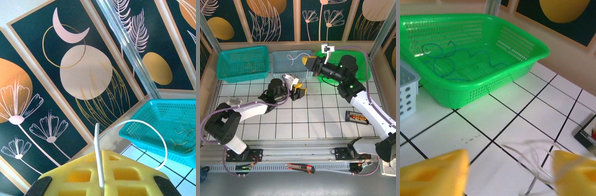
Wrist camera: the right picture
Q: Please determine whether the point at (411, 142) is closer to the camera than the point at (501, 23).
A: Yes
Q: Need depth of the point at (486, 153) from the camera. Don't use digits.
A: Twenty-nine centimetres
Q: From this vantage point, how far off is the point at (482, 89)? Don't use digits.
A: Thirty-five centimetres
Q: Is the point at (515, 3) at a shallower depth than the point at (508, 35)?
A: No
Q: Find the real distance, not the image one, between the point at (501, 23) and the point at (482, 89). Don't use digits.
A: Thirty-one centimetres
